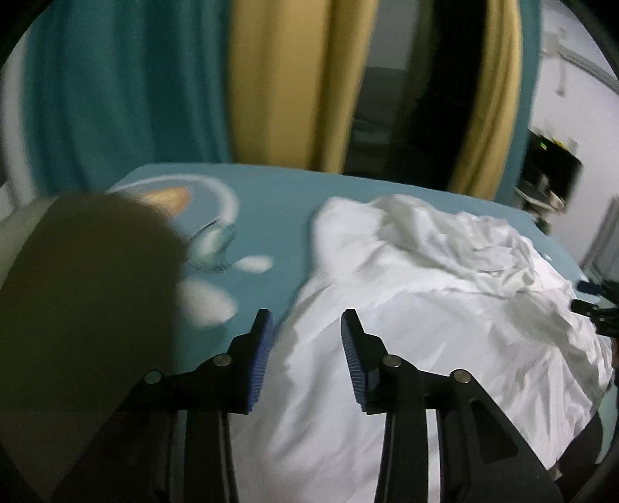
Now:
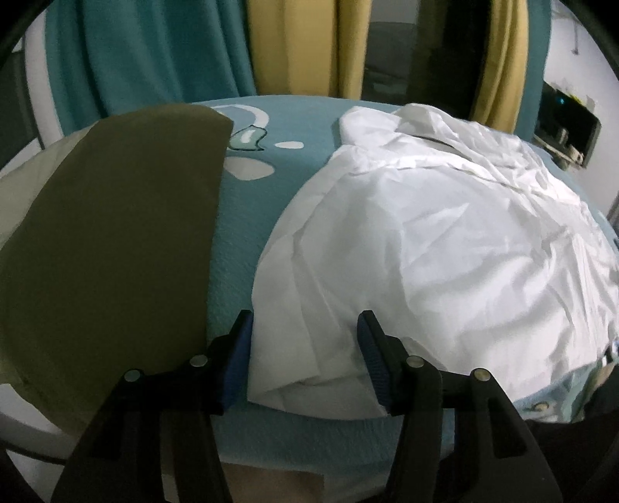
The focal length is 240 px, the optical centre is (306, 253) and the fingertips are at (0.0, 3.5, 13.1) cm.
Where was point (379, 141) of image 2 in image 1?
[355, 259]
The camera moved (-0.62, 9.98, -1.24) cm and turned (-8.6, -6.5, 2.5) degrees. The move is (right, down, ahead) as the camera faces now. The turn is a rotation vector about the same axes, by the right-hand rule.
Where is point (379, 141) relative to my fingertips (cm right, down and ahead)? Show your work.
In image 1: (355, 259)
Lens distortion: too large to triangulate
Estimated depth ≈ 26.4 cm
Right of the camera ≈ 9.0 cm
Down from the camera ≈ -13.8 cm
Offset = (right, down, depth) − fingertips = (9.0, -13.8, 26.4) − (0.0, 3.5, 13.1) = (9.0, -17.3, 13.3) cm
Would the fingertips close on that exact spot? no
